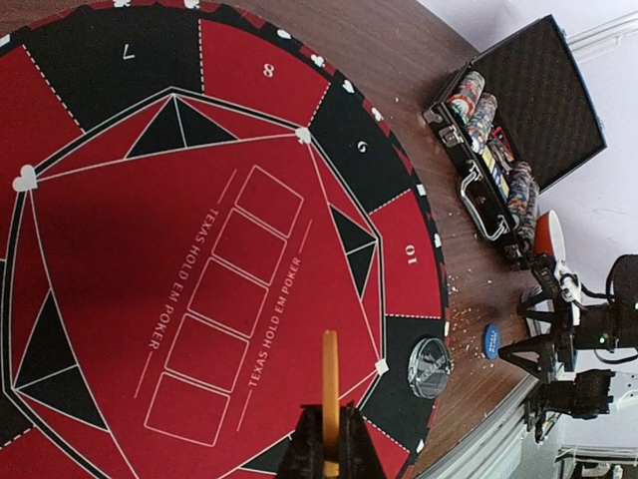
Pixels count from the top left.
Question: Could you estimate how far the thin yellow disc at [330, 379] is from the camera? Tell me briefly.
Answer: The estimated depth of the thin yellow disc at [330, 379] from the camera is 88 millimetres.

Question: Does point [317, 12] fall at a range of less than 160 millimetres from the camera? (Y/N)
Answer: N

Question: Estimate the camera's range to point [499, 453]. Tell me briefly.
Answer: Point [499, 453] has a depth from the camera of 396 millimetres.

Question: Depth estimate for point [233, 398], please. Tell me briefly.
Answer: Point [233, 398] lies at roughly 188 millimetres from the camera.

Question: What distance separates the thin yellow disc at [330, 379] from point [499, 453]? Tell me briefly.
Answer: The thin yellow disc at [330, 379] and point [499, 453] sit about 485 millimetres from each other.

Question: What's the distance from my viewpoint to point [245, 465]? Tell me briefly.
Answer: Point [245, 465] is at a depth of 182 millimetres.

